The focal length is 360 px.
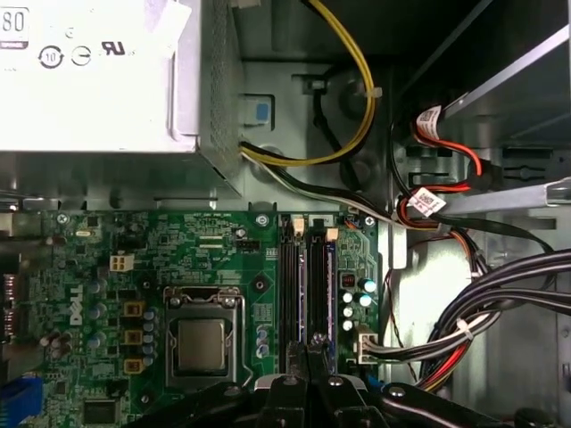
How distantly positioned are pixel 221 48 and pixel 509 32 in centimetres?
11.2

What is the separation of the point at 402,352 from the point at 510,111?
5.41 inches

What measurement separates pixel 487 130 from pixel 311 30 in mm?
119

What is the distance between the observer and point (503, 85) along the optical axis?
14.2 centimetres

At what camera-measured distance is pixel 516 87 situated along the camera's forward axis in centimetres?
14.3

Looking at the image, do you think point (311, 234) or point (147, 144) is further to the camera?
point (311, 234)

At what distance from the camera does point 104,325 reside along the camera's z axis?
9.17 inches

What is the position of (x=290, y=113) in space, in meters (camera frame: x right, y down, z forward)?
(0.004, -0.075, 0.253)

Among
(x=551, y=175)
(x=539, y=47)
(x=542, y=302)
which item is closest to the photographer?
(x=539, y=47)

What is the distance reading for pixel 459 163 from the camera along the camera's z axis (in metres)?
0.250

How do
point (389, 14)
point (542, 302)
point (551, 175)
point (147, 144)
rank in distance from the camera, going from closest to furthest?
point (147, 144)
point (542, 302)
point (389, 14)
point (551, 175)

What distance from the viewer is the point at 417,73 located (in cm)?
21.8

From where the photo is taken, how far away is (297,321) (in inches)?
9.15

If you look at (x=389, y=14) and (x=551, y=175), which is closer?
(x=389, y=14)

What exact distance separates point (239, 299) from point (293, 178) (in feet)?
0.285

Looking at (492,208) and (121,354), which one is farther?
(121,354)

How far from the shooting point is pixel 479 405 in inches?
10.21

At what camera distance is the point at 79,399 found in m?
0.231

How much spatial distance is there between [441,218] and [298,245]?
0.092 metres

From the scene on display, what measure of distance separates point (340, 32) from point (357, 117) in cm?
9.0

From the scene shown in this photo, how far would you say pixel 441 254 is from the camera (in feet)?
0.845

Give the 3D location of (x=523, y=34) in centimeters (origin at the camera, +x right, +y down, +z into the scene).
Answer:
(8.7, -6.7, 12.8)

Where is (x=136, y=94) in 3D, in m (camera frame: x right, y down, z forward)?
(-0.041, -0.034, 0.097)
